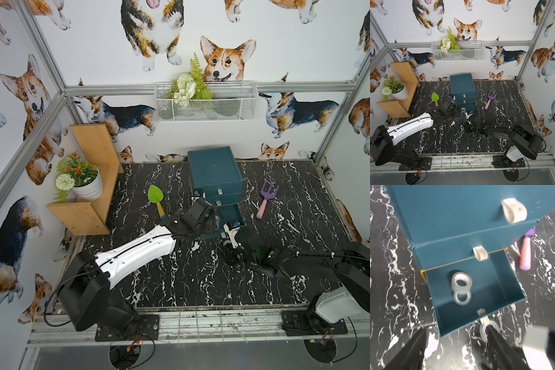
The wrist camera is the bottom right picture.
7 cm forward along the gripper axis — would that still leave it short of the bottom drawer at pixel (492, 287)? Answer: yes
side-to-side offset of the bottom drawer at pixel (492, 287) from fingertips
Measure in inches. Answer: right 3.5 in
